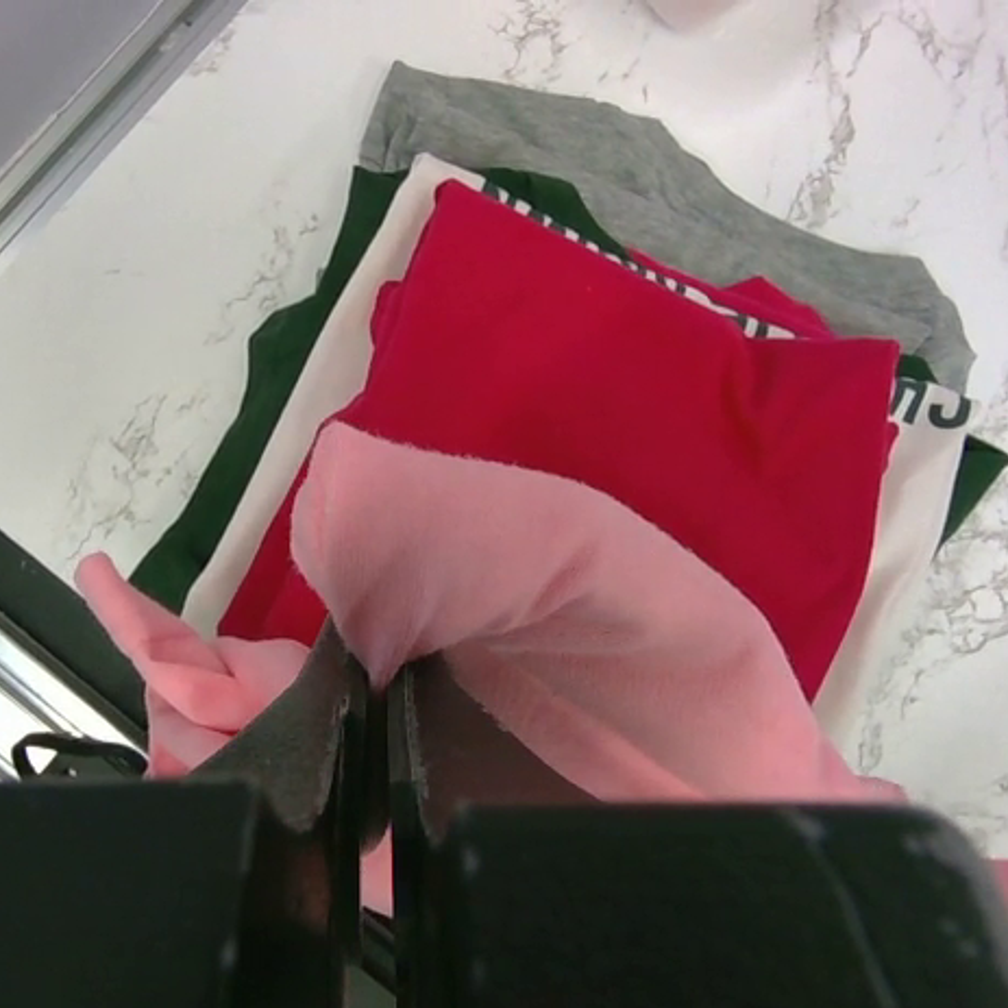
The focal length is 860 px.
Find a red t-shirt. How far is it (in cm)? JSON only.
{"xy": [617, 392], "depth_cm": 29.4}
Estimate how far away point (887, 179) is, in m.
0.40
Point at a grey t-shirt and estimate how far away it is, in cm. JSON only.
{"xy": [660, 186], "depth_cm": 38.3}
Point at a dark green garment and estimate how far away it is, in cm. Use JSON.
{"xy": [257, 414], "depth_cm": 35.4}
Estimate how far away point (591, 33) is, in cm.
39.7
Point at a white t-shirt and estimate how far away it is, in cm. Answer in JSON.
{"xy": [911, 512], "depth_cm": 31.6}
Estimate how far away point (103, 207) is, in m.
0.38
